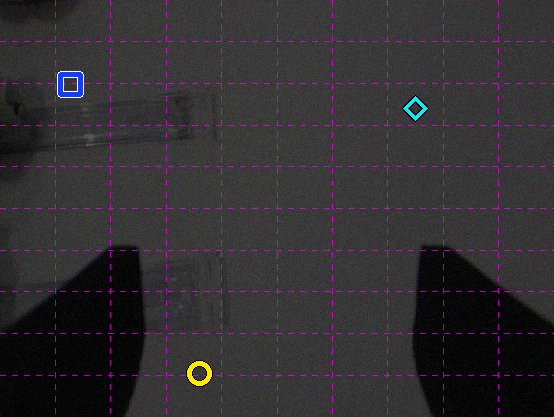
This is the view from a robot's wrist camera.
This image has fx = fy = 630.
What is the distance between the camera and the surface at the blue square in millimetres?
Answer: About 433 mm.
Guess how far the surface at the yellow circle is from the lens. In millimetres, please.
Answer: About 325 mm.
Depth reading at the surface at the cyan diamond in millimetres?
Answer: About 416 mm.
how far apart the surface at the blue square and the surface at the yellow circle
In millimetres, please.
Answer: About 225 mm.
